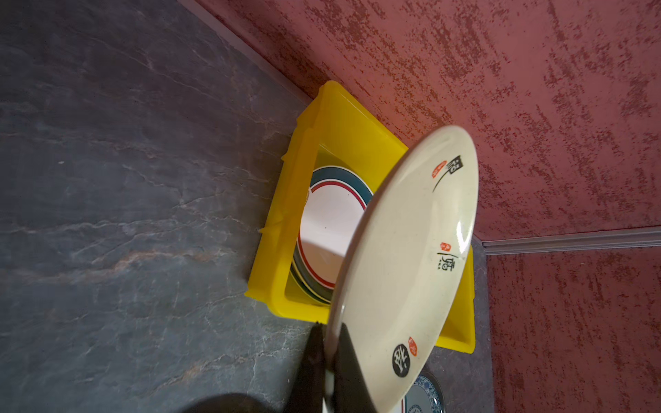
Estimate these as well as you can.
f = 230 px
3D distance between point (320, 371) and point (490, 322): 33.9 inches
point (372, 162) depth from viewpoint: 15.0 inches
sensor-to-point (320, 371) distance: 2.8 inches
